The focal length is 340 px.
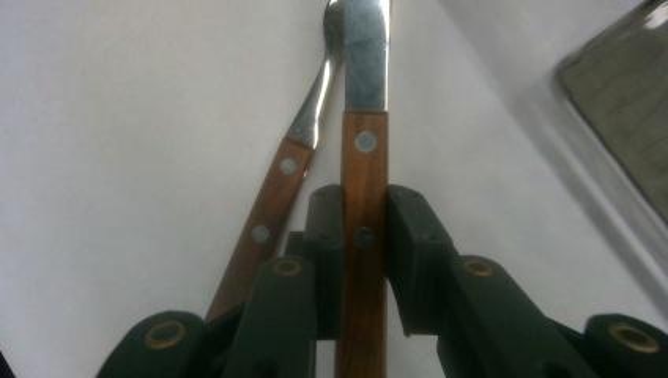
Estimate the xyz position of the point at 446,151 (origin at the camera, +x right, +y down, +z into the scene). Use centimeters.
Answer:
(4.7, -1.5, 14.2)

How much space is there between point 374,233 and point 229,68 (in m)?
0.10

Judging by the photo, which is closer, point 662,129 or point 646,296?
point 662,129

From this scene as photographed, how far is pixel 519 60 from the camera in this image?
0.481ft

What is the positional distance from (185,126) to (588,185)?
169 mm

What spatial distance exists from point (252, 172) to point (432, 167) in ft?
0.24

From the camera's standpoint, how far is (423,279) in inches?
2.76

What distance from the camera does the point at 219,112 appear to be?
0.14 metres

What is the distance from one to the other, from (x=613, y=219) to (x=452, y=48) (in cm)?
9.8

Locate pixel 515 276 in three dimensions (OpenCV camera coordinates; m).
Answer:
(0.074, 0.035, 0.138)

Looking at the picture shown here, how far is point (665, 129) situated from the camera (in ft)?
0.38

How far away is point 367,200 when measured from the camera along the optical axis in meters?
0.08

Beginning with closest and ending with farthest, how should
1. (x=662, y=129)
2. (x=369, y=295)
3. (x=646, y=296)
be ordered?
(x=369, y=295)
(x=662, y=129)
(x=646, y=296)

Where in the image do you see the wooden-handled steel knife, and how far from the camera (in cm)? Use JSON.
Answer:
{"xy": [363, 150], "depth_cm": 8.3}

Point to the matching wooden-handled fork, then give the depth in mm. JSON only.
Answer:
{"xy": [271, 207], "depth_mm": 127}

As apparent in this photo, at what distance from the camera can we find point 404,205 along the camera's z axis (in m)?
0.08

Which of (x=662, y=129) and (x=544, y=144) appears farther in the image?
(x=544, y=144)

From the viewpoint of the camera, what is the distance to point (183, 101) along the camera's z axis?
0.14 metres

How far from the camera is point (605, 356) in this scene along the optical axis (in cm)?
5.1
